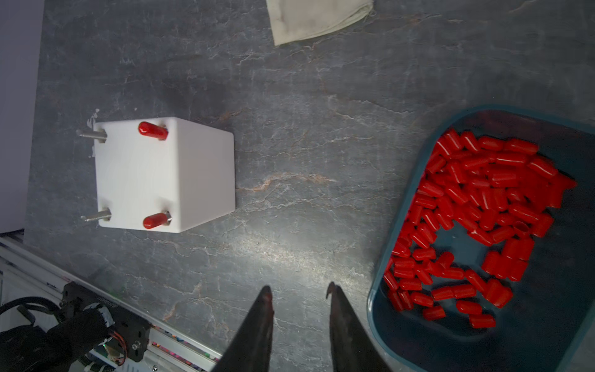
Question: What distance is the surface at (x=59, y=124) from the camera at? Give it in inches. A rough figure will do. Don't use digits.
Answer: fifteen inches

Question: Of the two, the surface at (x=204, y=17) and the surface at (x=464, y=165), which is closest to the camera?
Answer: the surface at (x=464, y=165)

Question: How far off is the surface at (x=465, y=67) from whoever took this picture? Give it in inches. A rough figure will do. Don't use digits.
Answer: nine inches

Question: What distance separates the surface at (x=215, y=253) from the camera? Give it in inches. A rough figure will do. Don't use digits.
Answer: thirteen inches

